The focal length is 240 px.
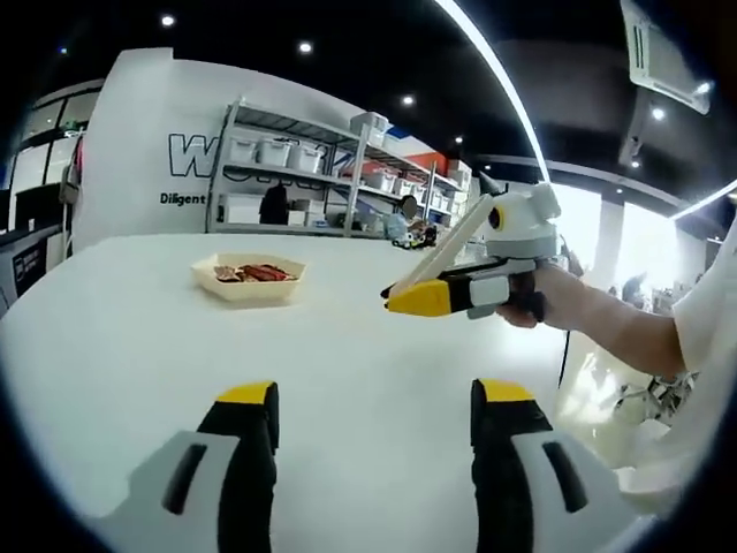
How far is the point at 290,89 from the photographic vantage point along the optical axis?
2192 mm

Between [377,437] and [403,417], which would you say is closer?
[377,437]

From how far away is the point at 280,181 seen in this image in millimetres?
2504

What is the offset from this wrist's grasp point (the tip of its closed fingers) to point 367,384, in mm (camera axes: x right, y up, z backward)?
(-2, -44, -75)

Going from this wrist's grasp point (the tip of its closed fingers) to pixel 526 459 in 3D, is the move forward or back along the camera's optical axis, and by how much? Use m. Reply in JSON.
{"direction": "back", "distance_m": 0.079}

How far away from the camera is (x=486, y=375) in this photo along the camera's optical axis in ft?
0.760

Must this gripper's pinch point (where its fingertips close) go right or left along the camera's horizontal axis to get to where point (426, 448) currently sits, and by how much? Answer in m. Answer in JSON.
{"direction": "right", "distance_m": 0.039}

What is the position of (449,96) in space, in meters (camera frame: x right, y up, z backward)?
(1.091, 2.565, -2.640)

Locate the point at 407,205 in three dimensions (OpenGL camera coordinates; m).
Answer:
(0.364, 0.758, -2.517)

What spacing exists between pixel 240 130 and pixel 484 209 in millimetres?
2744

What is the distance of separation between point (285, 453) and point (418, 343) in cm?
21.0

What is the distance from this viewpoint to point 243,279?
0.336 m

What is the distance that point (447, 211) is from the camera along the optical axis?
13.506 ft

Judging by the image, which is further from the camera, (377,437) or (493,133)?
(493,133)

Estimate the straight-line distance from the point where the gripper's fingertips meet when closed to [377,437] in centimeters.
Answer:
6.2

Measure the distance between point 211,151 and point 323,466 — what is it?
2.797 meters

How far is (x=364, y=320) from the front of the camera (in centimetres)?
33.2

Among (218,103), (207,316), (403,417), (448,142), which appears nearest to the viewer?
(403,417)

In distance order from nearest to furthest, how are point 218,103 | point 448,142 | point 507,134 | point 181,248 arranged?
point 181,248 < point 218,103 < point 507,134 < point 448,142

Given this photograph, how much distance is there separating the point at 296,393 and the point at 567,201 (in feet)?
18.361

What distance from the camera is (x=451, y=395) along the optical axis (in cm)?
19.4

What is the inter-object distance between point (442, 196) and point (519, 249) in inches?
163.06

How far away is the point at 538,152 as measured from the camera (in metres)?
3.108

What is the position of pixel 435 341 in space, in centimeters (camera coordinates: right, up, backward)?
(8.2, -8.5, -30.2)

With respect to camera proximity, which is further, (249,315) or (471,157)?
(471,157)

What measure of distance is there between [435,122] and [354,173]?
2.290m

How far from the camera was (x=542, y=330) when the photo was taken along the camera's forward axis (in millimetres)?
381
